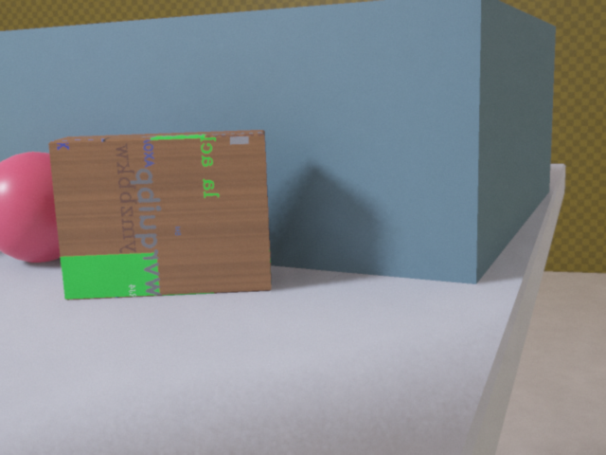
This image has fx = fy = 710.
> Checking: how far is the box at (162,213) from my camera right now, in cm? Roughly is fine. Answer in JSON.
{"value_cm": 30}
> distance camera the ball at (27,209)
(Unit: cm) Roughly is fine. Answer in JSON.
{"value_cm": 34}
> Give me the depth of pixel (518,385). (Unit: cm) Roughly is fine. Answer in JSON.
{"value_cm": 240}
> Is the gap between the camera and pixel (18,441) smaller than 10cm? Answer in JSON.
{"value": false}
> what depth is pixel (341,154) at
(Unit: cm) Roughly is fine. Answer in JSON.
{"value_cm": 32}
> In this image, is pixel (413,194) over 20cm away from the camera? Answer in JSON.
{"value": true}
